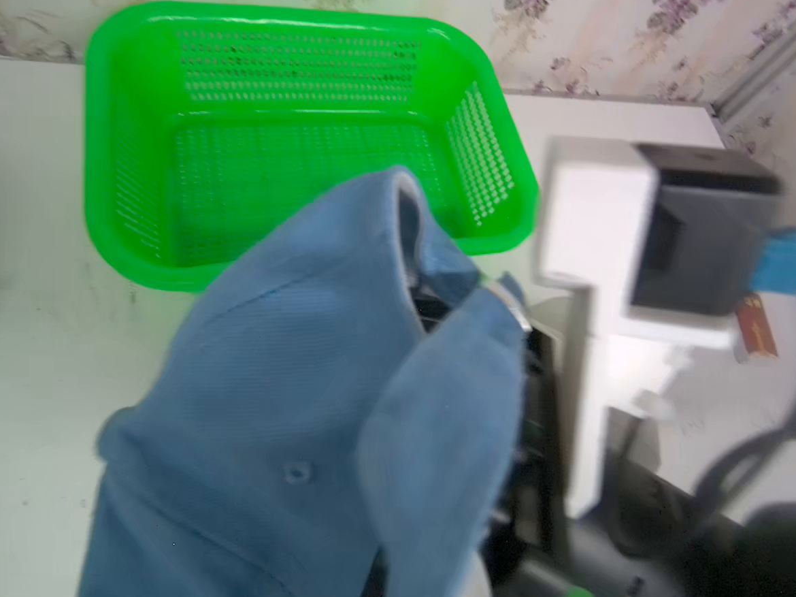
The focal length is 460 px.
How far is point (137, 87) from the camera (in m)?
0.420
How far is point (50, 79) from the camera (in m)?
0.461
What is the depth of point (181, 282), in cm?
32.2
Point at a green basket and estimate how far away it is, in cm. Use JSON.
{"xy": [247, 106], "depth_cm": 49.3}
